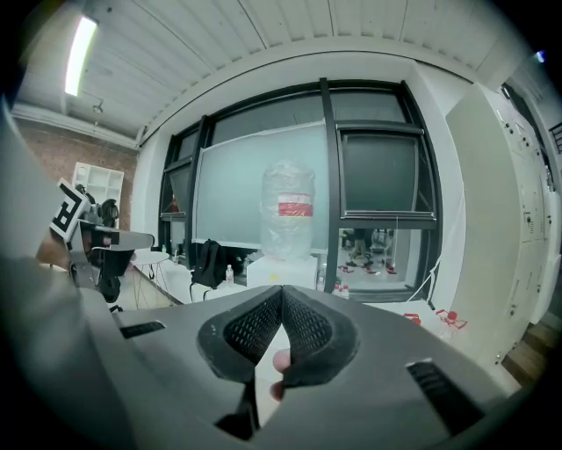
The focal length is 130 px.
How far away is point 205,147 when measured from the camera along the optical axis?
1584mm

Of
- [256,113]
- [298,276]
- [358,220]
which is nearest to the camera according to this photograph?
[298,276]

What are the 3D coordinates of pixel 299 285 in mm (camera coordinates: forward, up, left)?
(492, -258, -69)

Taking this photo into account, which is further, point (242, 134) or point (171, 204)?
point (171, 204)

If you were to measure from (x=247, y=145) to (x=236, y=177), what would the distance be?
1.241ft

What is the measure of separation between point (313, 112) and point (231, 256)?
1802mm

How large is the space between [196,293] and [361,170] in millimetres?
1891

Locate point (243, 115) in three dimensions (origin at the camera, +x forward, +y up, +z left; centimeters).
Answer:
(143.9, 136.9, 50.7)

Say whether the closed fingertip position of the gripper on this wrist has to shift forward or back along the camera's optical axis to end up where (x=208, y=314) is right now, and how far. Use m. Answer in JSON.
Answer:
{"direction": "back", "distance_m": 0.046}

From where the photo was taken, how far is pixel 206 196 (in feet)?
4.940

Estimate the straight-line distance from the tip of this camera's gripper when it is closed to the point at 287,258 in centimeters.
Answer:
47.0

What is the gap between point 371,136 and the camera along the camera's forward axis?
3.120ft

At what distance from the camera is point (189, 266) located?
145.9 cm

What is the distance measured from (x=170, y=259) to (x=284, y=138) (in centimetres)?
229.3

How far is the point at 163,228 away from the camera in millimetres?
1838

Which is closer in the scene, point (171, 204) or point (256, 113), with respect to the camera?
point (256, 113)

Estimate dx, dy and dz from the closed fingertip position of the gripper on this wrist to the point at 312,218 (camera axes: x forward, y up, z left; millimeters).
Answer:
(498, 61, -145)

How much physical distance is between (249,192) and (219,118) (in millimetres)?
1361

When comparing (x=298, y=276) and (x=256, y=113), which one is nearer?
(x=298, y=276)

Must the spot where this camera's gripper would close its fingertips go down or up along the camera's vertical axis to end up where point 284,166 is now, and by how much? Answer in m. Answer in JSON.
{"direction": "up", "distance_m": 0.283}

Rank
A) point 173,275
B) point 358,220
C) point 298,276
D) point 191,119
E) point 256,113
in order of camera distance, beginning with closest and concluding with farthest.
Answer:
point 298,276 < point 358,220 < point 173,275 < point 256,113 < point 191,119

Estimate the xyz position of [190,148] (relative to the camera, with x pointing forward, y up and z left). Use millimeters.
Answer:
(1751, 1169, 1484)

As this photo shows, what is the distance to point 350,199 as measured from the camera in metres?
1.003

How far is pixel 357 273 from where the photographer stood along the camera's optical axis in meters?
1.015

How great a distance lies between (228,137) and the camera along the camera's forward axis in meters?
1.496

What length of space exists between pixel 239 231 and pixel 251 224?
0.557 feet

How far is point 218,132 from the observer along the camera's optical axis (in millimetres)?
1570
